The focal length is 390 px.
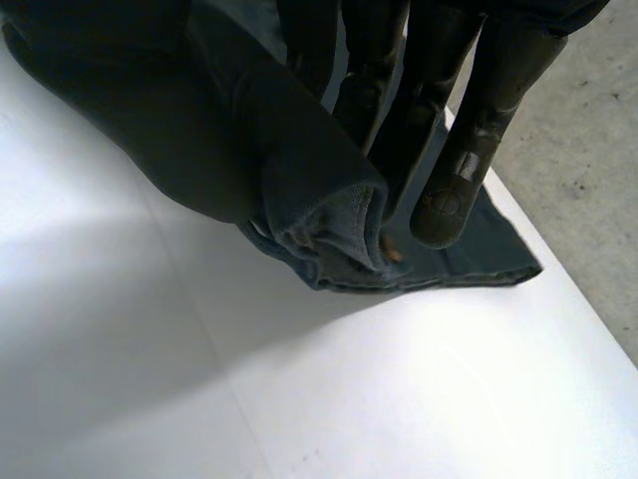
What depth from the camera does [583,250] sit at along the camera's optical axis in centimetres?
54.0

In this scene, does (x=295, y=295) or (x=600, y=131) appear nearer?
(x=295, y=295)

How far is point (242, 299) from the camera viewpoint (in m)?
0.19

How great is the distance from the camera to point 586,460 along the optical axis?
0.31 m

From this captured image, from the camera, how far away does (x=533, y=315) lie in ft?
1.28

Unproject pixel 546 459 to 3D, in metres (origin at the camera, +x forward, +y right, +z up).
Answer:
(0.274, 0.163, -0.157)

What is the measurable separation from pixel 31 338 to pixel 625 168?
2.050 feet

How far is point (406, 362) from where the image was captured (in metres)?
0.23

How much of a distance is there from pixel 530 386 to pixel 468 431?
10.9 centimetres

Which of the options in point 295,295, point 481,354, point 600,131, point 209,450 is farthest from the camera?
point 600,131

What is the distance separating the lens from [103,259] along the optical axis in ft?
0.52

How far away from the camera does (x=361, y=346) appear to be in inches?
8.56

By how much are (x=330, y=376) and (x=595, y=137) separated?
1.707 ft

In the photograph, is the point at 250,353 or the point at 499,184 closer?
the point at 250,353

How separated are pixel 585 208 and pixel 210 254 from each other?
0.54 metres

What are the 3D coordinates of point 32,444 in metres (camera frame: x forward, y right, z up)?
(0.120, -0.087, -0.064)

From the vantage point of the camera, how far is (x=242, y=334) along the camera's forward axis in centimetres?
17.7
